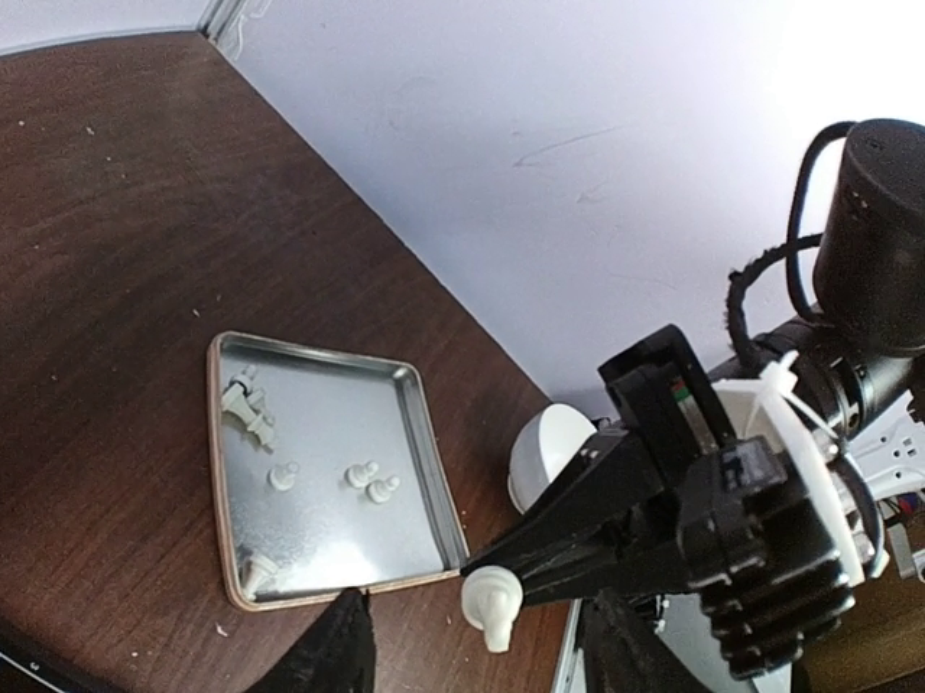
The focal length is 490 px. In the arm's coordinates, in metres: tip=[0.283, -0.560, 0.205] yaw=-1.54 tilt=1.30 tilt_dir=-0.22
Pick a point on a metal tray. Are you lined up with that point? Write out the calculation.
Metal tray: pixel (349, 410)
Where the gripper would land if it went straight down: (480, 612)
Error right in the picture ≈ 0.040 m, ignoring height (the point only appears left of the landing spot because of the viewpoint)
Error up in the picture ≈ 0.184 m
Picture right, in the arm's axes = (cos(yaw), sin(yaw)) = (cos(-1.54), sin(-1.54)) = (0.031, -1.000)
Picture up, in the arm's axes = (-sin(yaw), cos(yaw)) = (1.000, 0.031)
Move = error right * picture right + error up * picture up = 0.040 * (0.031, -1.000) + 0.184 * (1.000, 0.031) = (0.185, -0.034) m
New position = tip + move = (0.283, -0.560) + (0.185, -0.034) = (0.468, -0.594) m
Length of the move = sqrt(0.185^2 + (-0.034)^2) = 0.188 m
Lined up (within 0.02 m)? 0.188 >= 0.02, so no
